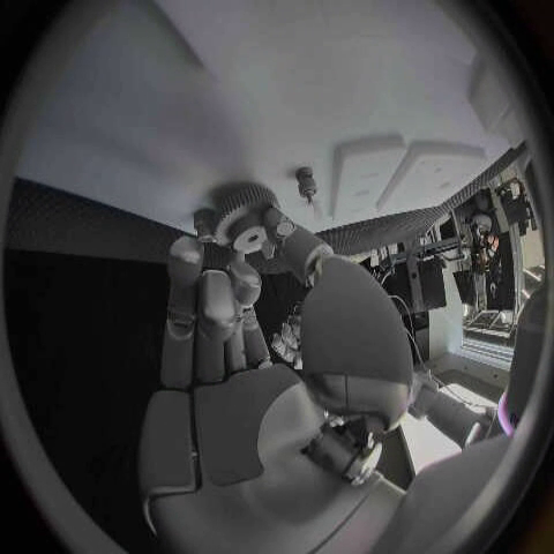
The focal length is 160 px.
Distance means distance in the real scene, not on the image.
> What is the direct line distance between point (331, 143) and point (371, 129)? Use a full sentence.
The segment joining point (331, 143) and point (371, 129) has a length of 1.0 inches.
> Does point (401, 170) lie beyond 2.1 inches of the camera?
Yes.
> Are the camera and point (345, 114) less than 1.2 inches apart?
No.
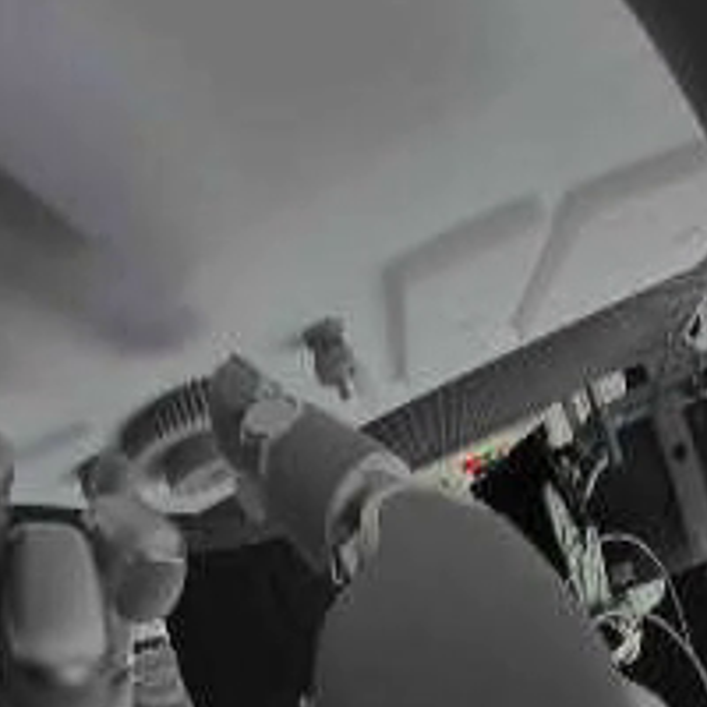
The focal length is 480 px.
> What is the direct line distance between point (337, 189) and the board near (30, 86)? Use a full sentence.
The segment joining point (337, 189) and the board near (30, 86) has a length of 2.5 inches.
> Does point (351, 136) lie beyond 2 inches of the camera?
Yes.
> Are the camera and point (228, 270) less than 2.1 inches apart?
No.
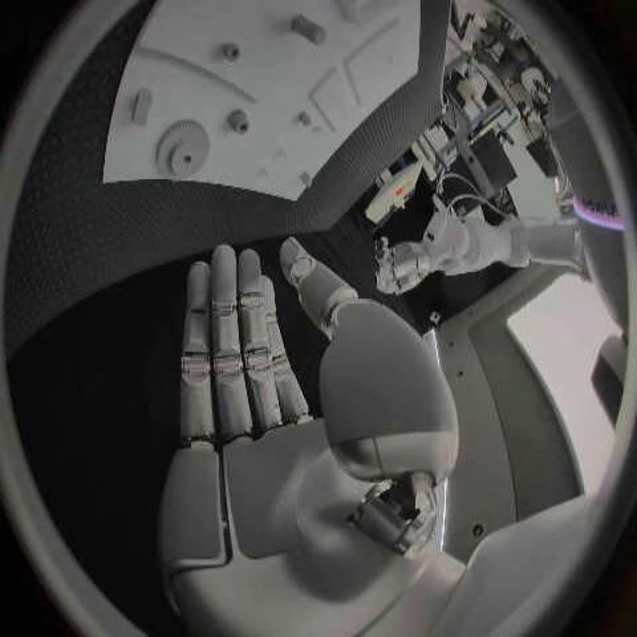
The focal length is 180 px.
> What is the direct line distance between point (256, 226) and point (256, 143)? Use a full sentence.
The segment joining point (256, 226) and point (256, 143) has a length of 7.7 inches.
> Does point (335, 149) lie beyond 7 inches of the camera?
Yes.
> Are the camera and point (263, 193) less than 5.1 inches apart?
No.
